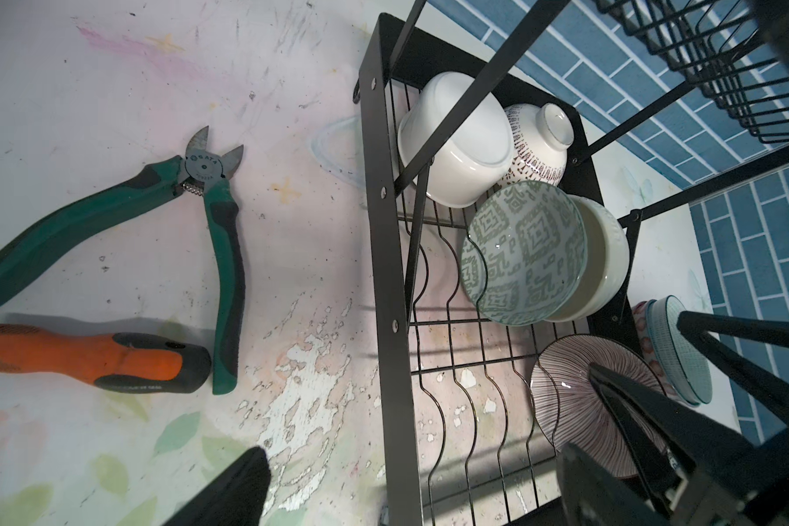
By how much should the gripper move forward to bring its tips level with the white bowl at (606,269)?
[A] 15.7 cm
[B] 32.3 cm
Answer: A
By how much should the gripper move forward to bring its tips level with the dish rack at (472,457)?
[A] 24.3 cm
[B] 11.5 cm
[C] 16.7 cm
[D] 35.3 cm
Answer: B
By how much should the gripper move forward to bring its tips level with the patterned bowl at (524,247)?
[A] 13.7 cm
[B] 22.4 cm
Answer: B
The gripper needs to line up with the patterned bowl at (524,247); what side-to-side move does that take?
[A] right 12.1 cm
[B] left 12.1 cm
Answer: A
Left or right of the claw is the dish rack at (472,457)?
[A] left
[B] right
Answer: B
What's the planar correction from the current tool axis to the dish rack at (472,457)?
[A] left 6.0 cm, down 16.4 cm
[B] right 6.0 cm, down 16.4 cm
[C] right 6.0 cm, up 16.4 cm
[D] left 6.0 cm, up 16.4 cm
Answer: B
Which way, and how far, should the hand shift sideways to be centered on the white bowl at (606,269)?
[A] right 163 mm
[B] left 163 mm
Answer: A
